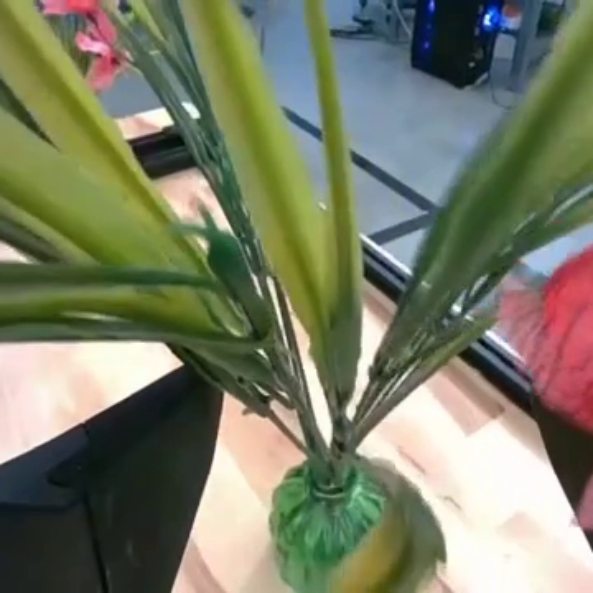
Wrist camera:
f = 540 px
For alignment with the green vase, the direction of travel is left.
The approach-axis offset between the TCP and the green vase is 4.2 in.
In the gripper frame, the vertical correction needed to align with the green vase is 5.0 in down.
